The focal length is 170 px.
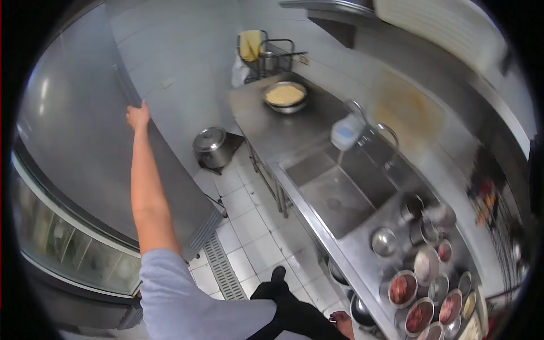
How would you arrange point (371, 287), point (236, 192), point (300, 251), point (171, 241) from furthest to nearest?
point (236, 192), point (300, 251), point (371, 287), point (171, 241)

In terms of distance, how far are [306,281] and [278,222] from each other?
598mm

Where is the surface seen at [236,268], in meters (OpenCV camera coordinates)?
(-0.333, 0.758, 1.310)

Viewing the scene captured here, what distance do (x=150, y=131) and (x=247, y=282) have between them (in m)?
1.27

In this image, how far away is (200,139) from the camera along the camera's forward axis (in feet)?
5.54

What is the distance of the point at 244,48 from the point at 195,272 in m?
1.96

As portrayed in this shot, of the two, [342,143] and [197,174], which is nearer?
[342,143]

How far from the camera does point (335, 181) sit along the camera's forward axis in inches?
45.80

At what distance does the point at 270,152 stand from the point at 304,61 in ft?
2.31

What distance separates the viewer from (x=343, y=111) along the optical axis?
116.3cm

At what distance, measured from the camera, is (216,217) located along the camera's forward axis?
4.350ft

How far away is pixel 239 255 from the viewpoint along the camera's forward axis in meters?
1.39

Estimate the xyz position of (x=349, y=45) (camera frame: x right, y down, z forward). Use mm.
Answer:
(360, -648, 599)

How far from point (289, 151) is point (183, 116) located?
1327 mm

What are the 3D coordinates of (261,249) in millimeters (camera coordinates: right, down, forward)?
(-125, 611, 1414)

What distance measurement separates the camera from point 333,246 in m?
0.67

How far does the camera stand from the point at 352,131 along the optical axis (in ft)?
2.88

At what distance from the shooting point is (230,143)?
187.5cm

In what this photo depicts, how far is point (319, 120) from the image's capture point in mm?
1200

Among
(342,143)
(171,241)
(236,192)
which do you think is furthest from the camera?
(236,192)

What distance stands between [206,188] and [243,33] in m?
1.58

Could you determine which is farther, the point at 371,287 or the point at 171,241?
the point at 371,287

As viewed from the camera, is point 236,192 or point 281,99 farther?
point 236,192
